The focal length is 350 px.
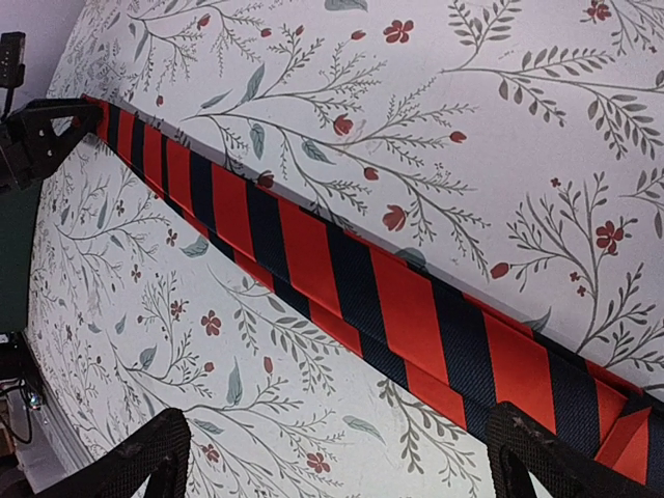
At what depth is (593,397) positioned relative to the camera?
0.349ft

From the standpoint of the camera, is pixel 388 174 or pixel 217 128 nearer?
pixel 388 174

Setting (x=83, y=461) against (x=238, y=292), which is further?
(x=83, y=461)

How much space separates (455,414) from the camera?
0.14 meters

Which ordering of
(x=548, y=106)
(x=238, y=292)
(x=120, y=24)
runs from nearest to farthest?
(x=548, y=106) → (x=238, y=292) → (x=120, y=24)

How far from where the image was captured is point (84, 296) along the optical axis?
295mm

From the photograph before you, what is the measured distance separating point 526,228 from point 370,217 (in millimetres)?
71

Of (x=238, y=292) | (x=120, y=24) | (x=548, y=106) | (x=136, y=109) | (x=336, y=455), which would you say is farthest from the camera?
(x=120, y=24)

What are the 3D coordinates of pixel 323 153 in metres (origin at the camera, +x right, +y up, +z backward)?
(-0.006, 0.048, -0.177)

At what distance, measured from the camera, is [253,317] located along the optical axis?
192 millimetres

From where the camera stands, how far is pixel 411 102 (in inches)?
6.18

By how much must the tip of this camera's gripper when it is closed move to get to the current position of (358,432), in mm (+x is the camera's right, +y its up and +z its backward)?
(11, -41, -68)

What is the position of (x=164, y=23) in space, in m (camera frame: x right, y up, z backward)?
(-0.160, 0.211, -0.262)

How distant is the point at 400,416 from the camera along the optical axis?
0.15 meters

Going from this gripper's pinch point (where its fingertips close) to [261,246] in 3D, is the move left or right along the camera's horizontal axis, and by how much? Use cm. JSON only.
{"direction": "left", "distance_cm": 3.8}

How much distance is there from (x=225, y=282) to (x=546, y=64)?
20.7 cm

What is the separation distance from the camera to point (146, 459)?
6.8 centimetres

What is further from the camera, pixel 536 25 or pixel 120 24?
pixel 120 24

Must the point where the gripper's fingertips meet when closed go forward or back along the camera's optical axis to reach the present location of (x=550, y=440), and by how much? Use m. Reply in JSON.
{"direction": "back", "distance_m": 0.028}

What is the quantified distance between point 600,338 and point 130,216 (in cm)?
31.7

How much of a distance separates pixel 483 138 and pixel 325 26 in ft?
0.38

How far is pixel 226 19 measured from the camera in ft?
0.73

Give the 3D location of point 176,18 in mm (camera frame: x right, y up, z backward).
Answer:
(-143, 207, -254)

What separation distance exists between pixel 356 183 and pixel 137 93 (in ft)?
0.79

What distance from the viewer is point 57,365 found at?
34.1 centimetres

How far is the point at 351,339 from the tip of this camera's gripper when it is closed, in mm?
68

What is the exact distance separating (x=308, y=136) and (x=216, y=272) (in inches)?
3.84
